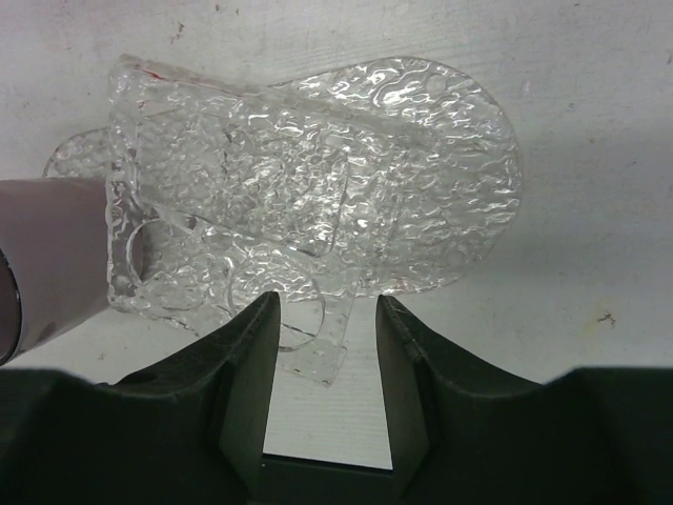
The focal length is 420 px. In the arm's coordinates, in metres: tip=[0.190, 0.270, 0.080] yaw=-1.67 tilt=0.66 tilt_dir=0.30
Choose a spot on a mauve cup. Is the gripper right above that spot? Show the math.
Mauve cup: pixel (53, 218)
Where the gripper would land: (369, 250)
Offset right in the image ≈ -0.144 m
Offset up in the image ≈ 0.020 m
Image right, in the arm's axes = (cos(yaw), sin(yaw)) = (cos(-1.67), sin(-1.67)) = (-0.099, -0.995)
Image up, in the arm's axes = (-sin(yaw), cos(yaw)) = (0.995, -0.099)
Move = offset right × image right + offset up × image up = -0.144 × (-0.099, -0.995) + 0.020 × (0.995, -0.099) = (0.034, 0.141) m
Target = tip + move = (0.190, 0.270) + (0.034, 0.141) = (0.224, 0.411) m
Length of the move = √(0.034² + 0.141²) = 0.145 m
Lined up (within 0.02 m)? 0.145 ≥ 0.02, so no
